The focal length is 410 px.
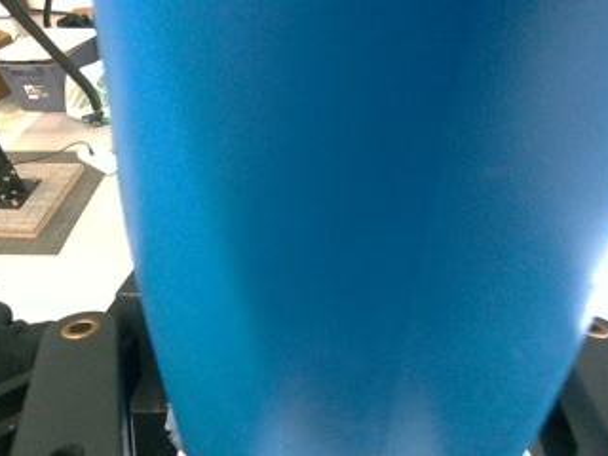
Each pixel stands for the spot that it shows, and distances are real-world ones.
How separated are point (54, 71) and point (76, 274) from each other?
46.21 inches

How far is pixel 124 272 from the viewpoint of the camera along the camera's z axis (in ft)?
3.977

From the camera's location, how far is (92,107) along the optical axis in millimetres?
1868

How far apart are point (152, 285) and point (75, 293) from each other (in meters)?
1.277

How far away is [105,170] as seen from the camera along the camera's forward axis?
5.273ft

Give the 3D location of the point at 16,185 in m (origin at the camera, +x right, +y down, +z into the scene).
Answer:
(-1.060, -0.158, 1.432)

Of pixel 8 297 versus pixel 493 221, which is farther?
pixel 8 297

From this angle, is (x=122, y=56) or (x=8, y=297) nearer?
(x=122, y=56)

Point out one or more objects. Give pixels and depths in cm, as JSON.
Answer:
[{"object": "blue wall", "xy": [363, 217], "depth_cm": 4.4}]

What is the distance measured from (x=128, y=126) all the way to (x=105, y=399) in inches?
1.70

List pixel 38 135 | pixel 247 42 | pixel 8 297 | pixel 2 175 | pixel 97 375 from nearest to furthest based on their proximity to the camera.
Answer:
pixel 247 42 → pixel 97 375 → pixel 8 297 → pixel 2 175 → pixel 38 135

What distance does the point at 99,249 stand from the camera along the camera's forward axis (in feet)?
4.204

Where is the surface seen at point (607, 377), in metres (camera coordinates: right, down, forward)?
(0.049, 0.024, 0.072)

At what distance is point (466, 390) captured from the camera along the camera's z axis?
5.9cm

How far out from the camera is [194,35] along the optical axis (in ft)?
0.126

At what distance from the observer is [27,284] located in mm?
1165

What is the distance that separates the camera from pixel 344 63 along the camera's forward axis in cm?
3.8
